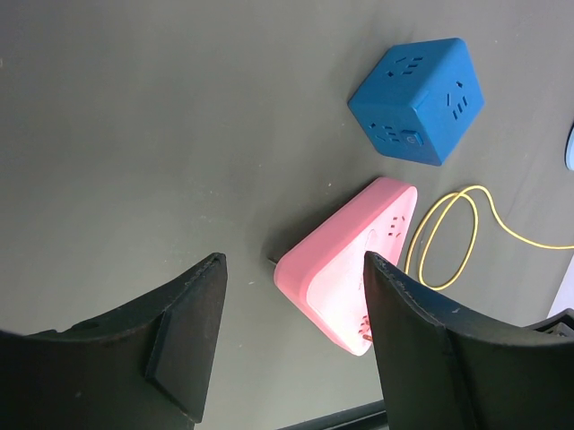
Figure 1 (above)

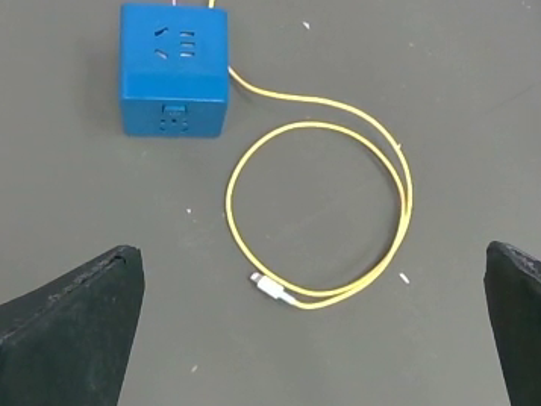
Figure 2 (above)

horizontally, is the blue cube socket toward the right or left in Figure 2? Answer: Left
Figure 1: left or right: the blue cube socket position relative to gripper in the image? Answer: Right
